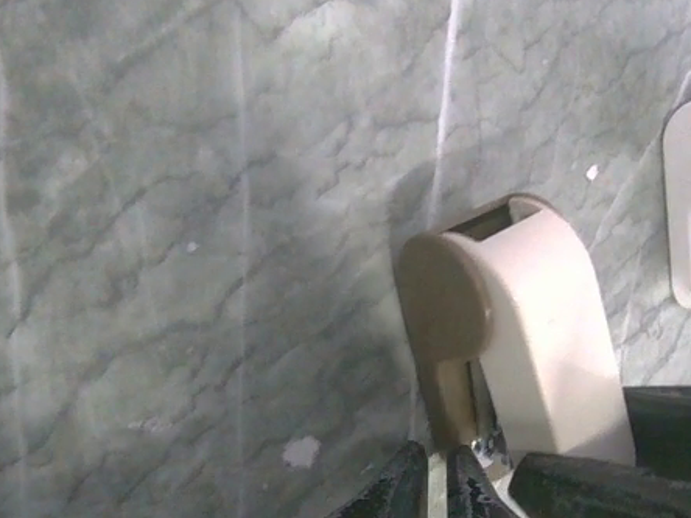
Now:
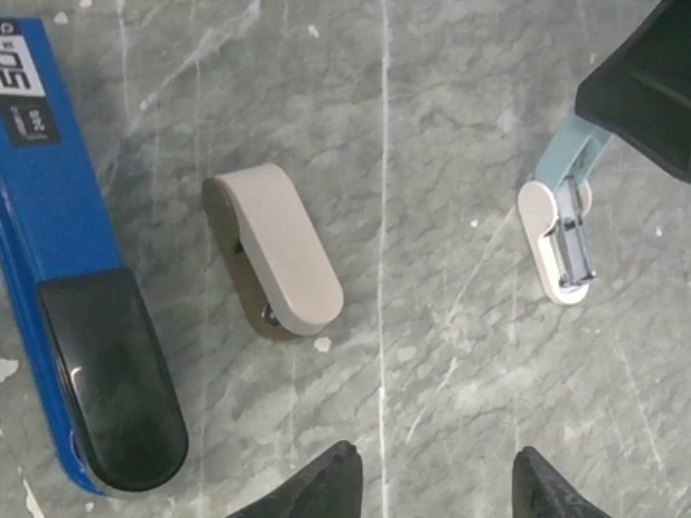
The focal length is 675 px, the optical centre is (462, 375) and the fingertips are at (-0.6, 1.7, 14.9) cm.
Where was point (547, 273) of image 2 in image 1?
[689, 262]
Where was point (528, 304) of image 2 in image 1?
[646, 312]
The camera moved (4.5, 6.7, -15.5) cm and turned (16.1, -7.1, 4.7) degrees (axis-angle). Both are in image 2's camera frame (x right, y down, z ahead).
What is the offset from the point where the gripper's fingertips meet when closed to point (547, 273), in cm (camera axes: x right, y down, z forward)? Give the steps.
Same point in image 1: (689, 262)
Lens distortion: small
Without the rotation = (689, 262) rotated by (-16.1, 7.1, -4.7) degrees = (781, 430)
Shift in x = 781 - 547 = 234 px
Pixels from centre = 781 - 462 = 319 px
Depth = (focal length · move right - pixels from centre · move ahead) / shift = (675 · 4.5 - 319 · (-15.5)) / 234 = (3037.5 - (-4944.5)) / 234 = 7982 / 234 = 34.1 cm
Right of the camera = (x - centre x) · depth / focal length = (547 - 462) · 34.1 / 675 = 4.3 cm
Down from the camera = (y - centre y) · depth / focal length = (273 - 375) · 34.1 / 675 = -5.2 cm
From the fingertips = (right, down, depth) - fingertips = (4.3, -5.2, 34.1) - (-0.6, 1.7, 14.9) = (4.9, -6.9, 19.2) cm
If I closed now, would that point be between the fingertips? no
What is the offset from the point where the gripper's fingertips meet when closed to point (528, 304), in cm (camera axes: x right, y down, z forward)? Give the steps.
Same point in image 1: (646, 312)
Lens distortion: small
Without the rotation = (646, 312) rotated by (-16.1, 7.1, -4.7) degrees = (744, 485)
Shift in x = 744 - 528 = 216 px
Pixels from centre = 744 - 462 = 282 px
Depth = (focal length · move right - pixels from centre · move ahead) / shift = (675 · 4.5 - 282 · (-15.5)) / 216 = (3037.5 - (-4371)) / 216 = 7408.5 / 216 = 34.3 cm
Right of the camera = (x - centre x) · depth / focal length = (528 - 462) · 34.3 / 675 = 3.4 cm
Down from the camera = (y - centre y) · depth / focal length = (304 - 375) · 34.3 / 675 = -3.6 cm
From the fingertips = (right, down, depth) - fingertips = (3.4, -3.6, 34.3) - (-0.6, 1.7, 14.9) = (4.0, -5.3, 19.4) cm
If I closed now, would that point be between the fingertips? no
